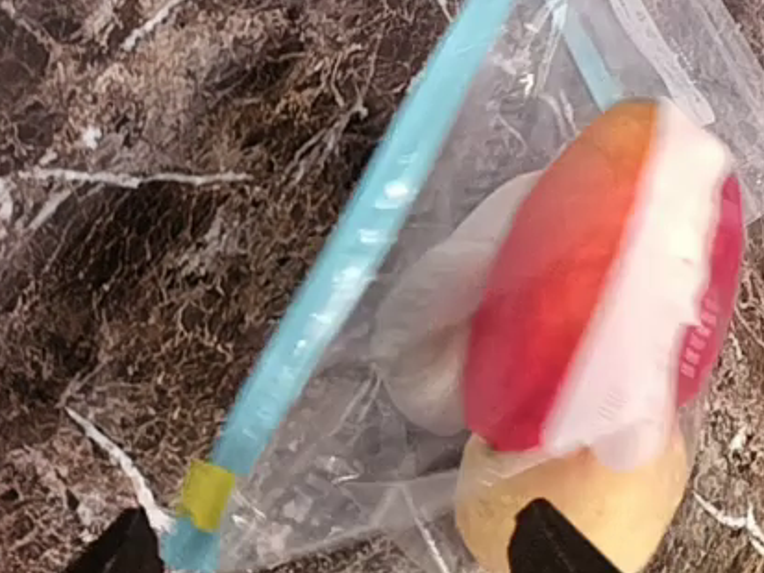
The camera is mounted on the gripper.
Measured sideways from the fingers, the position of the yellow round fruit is 0.075 m to the right.
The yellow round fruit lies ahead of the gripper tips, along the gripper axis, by 0.031 m.
